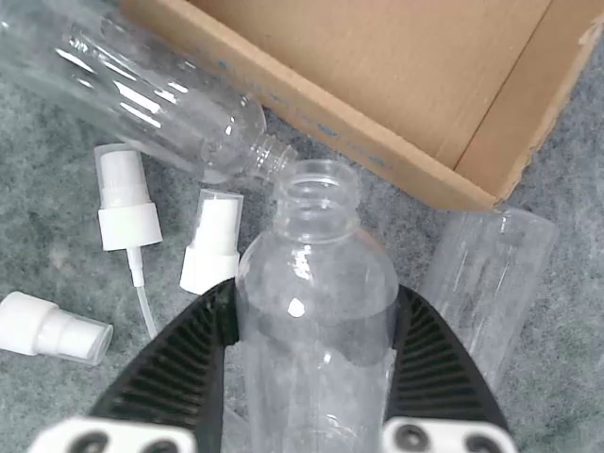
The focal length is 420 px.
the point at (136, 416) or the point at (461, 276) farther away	The point at (461, 276)
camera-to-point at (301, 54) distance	0.19 meters
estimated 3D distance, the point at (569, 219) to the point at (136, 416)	0.20 meters
